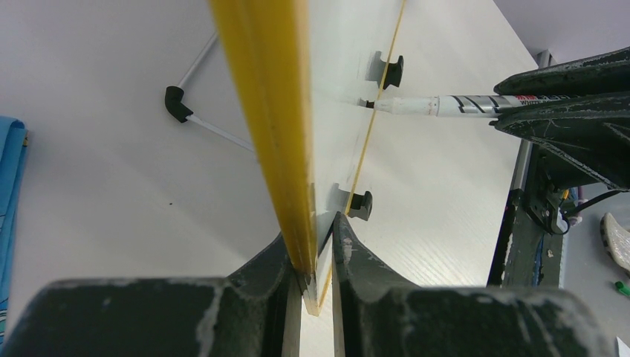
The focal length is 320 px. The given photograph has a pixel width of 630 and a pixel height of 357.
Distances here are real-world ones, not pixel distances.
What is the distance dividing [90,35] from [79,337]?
231 mm

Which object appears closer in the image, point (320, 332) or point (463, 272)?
point (320, 332)

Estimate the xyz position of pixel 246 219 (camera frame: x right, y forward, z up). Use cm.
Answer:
(-5.1, 22.3, -2.8)

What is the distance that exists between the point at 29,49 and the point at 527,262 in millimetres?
504

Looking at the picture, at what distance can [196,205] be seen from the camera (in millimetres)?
208

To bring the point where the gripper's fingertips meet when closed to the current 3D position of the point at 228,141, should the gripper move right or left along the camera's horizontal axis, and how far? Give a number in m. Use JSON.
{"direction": "left", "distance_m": 0.063}

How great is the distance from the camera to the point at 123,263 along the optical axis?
18.1 cm

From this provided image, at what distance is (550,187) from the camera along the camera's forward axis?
454 mm

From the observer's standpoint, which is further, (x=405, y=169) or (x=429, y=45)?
(x=429, y=45)

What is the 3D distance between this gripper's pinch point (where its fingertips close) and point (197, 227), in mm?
96

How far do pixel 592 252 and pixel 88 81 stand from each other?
2.169 ft

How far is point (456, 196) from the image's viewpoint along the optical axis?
0.350 metres

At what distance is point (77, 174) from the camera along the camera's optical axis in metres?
0.179

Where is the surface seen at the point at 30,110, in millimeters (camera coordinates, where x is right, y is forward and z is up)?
(-159, 174, 38)

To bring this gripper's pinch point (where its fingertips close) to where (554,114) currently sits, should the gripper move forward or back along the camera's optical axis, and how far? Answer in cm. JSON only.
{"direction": "back", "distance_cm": 2.0}

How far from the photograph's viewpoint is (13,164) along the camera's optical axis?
160 millimetres

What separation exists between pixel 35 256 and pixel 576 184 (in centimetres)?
58.3

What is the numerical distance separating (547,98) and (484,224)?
0.265 meters

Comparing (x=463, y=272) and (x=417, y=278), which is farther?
(x=463, y=272)

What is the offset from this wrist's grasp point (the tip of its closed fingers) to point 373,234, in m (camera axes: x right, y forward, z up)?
(0.048, 0.130, -0.029)

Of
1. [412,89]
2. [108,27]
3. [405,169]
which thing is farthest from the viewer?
[412,89]

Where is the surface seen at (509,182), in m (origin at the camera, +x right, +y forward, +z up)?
(0.247, 0.417, -0.004)

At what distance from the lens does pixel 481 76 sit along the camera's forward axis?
1.373 feet

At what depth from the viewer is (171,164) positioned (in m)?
0.206

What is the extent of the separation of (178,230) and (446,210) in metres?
0.261

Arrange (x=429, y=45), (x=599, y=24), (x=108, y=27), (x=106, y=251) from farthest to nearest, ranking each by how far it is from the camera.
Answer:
(x=599, y=24) > (x=429, y=45) > (x=108, y=27) > (x=106, y=251)

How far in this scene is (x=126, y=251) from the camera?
0.183 meters
